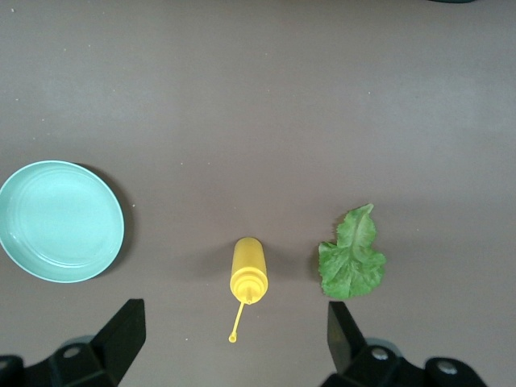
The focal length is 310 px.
Distance from the jaw tips to the leaf along the approach axis in cm? -> 35.5 centimeters.
Distance from the jaw tips to the yellow squeeze bottle along the approach axis in cm? -> 21.0 centimeters.
lateral delta fingertips to the leaf
I need it in cm. -> Right 16.8 centimeters.
